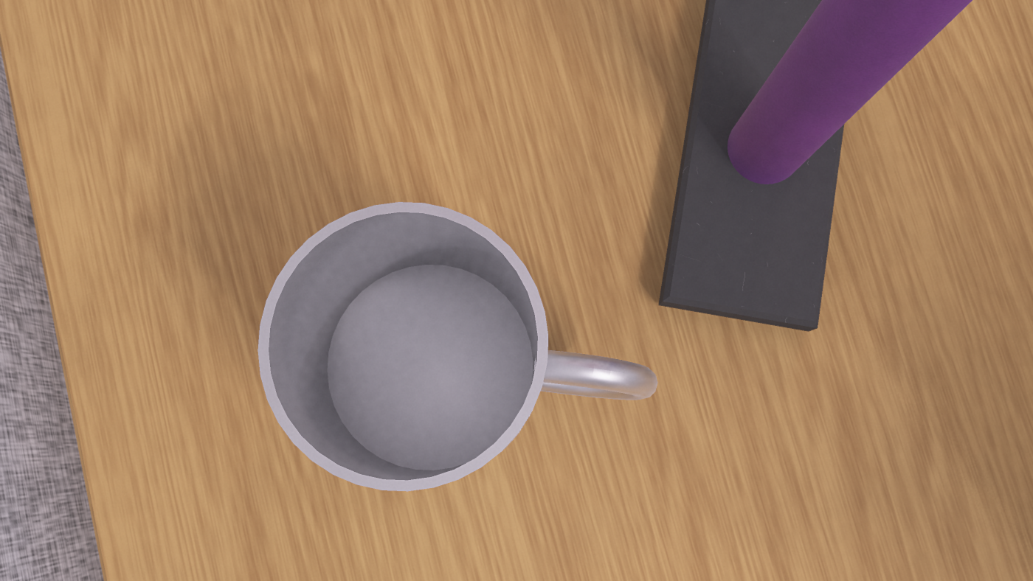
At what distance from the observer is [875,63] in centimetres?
24.2

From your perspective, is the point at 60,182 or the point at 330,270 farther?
the point at 60,182

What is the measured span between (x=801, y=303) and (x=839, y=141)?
63mm

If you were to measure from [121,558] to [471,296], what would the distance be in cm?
15.9

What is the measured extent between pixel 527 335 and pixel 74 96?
0.660ft

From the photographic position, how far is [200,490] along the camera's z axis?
0.354 metres

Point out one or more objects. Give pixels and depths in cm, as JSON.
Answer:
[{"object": "mug", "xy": [415, 348], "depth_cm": 35.8}]

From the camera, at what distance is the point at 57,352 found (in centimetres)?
46.8

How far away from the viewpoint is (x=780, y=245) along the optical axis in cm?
35.3

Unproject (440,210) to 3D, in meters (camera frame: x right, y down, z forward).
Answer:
(-0.022, -0.023, 0.279)

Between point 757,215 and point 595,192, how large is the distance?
0.062 metres

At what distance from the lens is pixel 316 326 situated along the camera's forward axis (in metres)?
0.329

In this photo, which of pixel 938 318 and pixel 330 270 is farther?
pixel 938 318

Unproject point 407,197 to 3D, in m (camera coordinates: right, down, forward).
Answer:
(-0.042, -0.036, 0.371)

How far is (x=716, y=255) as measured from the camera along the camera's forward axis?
1.156 ft

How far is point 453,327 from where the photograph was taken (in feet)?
1.179

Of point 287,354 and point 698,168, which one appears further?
point 698,168

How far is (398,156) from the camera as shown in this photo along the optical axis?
0.374 metres
